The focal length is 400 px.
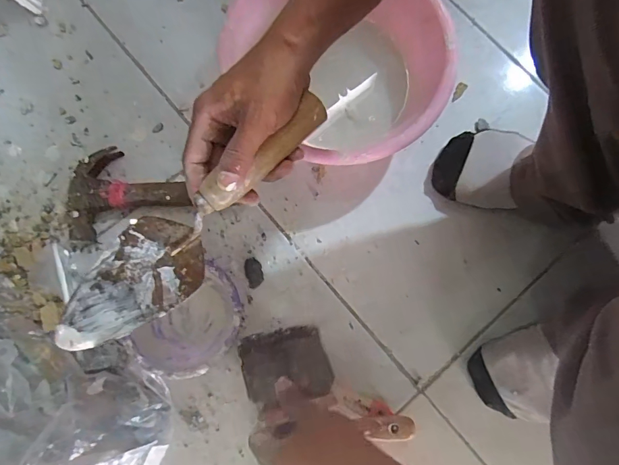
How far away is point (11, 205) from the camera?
1.685 ft

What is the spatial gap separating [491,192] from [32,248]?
57.6 centimetres

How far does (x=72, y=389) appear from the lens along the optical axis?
1.355ft

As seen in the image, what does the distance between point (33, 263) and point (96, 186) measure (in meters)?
0.122

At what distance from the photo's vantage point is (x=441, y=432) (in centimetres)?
59.7

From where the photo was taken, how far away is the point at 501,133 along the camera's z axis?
1.722 feet

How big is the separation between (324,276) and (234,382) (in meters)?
0.167

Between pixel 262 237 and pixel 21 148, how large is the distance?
340mm

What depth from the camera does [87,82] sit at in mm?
546

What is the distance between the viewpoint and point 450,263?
0.521 m

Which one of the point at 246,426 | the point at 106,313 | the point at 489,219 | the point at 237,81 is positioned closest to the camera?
the point at 237,81

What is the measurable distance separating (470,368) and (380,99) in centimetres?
36.7

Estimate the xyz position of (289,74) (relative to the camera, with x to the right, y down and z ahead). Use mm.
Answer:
(-15, -119, 303)

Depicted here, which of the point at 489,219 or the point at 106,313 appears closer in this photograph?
the point at 106,313

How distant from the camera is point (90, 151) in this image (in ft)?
1.746

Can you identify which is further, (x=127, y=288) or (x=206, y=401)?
(x=206, y=401)

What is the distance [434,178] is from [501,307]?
183mm

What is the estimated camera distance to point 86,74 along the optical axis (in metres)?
0.548

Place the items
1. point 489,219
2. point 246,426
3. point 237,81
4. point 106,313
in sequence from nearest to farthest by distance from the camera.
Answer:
1. point 237,81
2. point 106,313
3. point 246,426
4. point 489,219

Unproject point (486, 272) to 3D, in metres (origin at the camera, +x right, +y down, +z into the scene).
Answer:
(0.226, 0.051, 0.518)

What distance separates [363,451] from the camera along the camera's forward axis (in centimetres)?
35.0

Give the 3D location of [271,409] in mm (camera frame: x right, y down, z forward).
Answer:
(-40, 185, 421)
